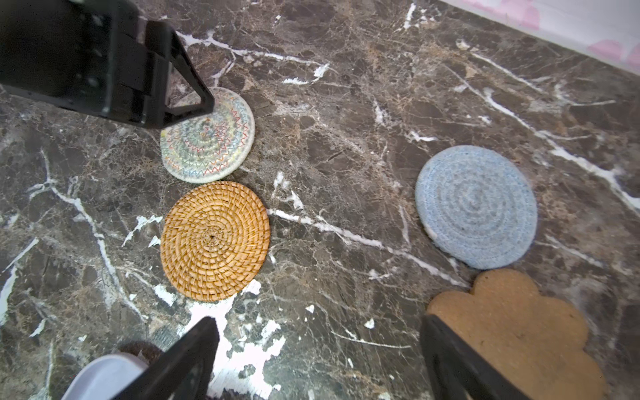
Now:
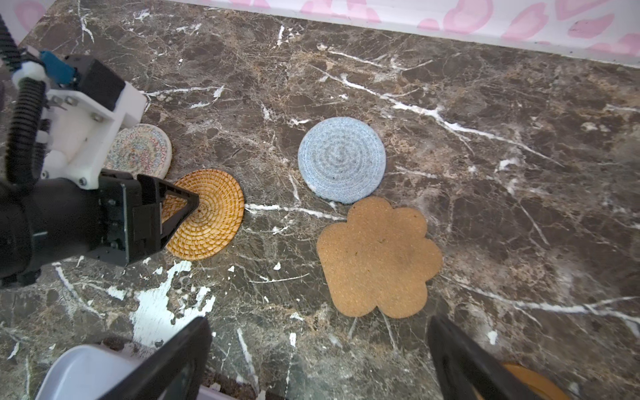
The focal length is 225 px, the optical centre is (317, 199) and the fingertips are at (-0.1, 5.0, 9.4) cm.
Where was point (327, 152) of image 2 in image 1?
[458, 191]
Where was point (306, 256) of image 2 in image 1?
[410, 322]
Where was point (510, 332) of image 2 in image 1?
out of view
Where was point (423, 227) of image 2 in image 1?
[581, 334]
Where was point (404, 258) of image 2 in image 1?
[548, 370]
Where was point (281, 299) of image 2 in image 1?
[370, 369]
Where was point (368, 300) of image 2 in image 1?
out of view
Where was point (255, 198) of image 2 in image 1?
[351, 224]
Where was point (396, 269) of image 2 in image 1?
[536, 381]
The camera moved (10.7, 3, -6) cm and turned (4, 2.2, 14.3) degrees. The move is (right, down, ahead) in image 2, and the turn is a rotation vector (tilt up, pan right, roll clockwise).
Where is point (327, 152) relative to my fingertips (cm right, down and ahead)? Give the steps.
Same point in image 1: (458, 191)
Lens distortion: small
Without the rotation = (458, 191) rotated by (-4, -2.2, -14.3) degrees = (441, 174)
Disparity in x = 441 - 327 = 114 px
Pixels from centre = 441 - 317 = 124 px
Depth = (focal length * move right - pixels from centre * move ahead) / disparity = (225 * 10.7 - 124 * (-6)) / 114 = (2407.5 - (-744)) / 114 = 3151.5 / 114 = 27.6 cm
Right of the camera ≈ 1.2 cm
Down from the camera ≈ -5.3 cm
From the fingertips = (right, down, depth) - fingertips = (1.2, -5.3, 27.6) - (-0.1, 5.0, 9.4) = (1.3, -10.3, 18.2) cm
If I closed now, would that point be between the fingertips? no
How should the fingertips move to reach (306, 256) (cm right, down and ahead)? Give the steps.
Same point in image 1: (410, 322)
Lens distortion: small
Without the rotation = (410, 322) rotated by (-4, -2.2, -14.3) degrees = (433, 314)
Disparity in x = 433 - 306 = 127 px
Pixels from centre = 433 - 317 = 116 px
Depth = (focal length * move right - pixels from centre * move ahead) / disparity = (225 * 10.7 - 116 * (-6)) / 127 = (2407.5 - (-696)) / 127 = 3103.5 / 127 = 24.4 cm
Right of the camera ≈ -1.2 cm
Down from the camera ≈ 5.8 cm
From the fingertips = (right, down, depth) - fingertips = (-1.2, 5.8, 24.4) - (-0.1, 5.0, 9.4) = (-1.1, 0.8, 15.0) cm
If I closed now, would that point be between the fingertips? no
